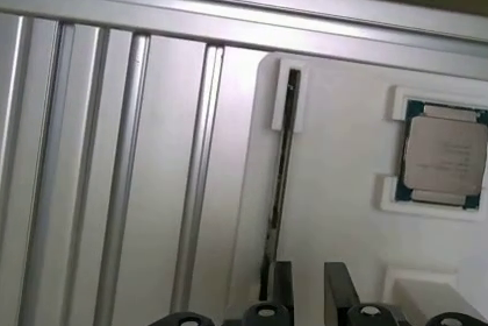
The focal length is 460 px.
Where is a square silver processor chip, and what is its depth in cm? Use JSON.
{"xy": [445, 149], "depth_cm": 23.1}
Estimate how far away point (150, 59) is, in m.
0.24
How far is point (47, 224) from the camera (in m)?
0.24
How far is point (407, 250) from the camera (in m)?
0.24
